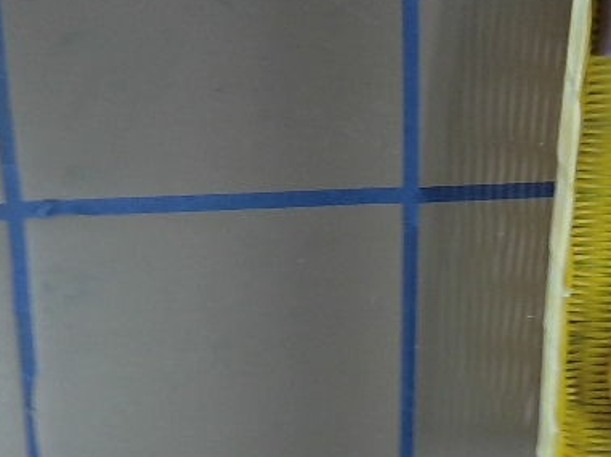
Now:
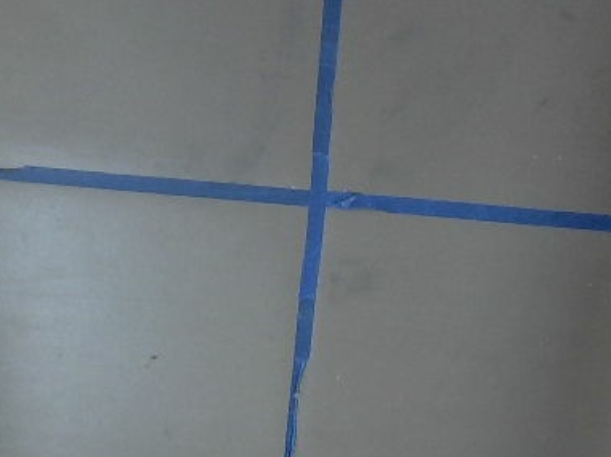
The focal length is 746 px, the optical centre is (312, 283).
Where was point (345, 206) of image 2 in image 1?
[43, 214]
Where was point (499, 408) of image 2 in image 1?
[241, 394]
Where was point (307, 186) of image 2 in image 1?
[1, 200]
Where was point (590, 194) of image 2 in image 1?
[284, 173]
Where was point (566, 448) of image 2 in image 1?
[315, 425]
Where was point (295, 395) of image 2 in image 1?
[30, 412]
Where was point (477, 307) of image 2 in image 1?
[197, 297]
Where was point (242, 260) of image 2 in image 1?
out of view
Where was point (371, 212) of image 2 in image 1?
[71, 217]
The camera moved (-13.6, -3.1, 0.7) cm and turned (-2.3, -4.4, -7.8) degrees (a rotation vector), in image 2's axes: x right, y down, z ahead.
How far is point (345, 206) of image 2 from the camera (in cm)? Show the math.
In image 1: (43, 214)
Lens distortion: small
With the camera's turn undone = (43, 214) rotated by (2.3, 4.4, 7.8) degrees = (118, 154)
Disparity in x = 118 - 345 = -227 px
Pixels from centre = 118 - 312 = -194 px
Depth = (focal length * move right - pixels from centre * move ahead) / disparity = (746 * (-13.6) - (-194) * 0.7) / (-227) = (-10145.6 - (-135.8)) / (-227) = -10009.8 / (-227) = 44.1 cm
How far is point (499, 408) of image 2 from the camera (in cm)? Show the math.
In image 1: (241, 394)
Lens distortion: small
With the camera's turn undone = (241, 394) rotated by (2.3, 4.4, 7.8) degrees = (286, 356)
Disparity in x = 286 - 499 = -213 px
Pixels from centre = 286 - 312 = -26 px
Depth = (focal length * move right - pixels from centre * move ahead) / disparity = (746 * (-13.6) - (-26) * 0.7) / (-213) = (-10145.6 - (-18.2)) / (-213) = -10127.4 / (-213) = 47.5 cm
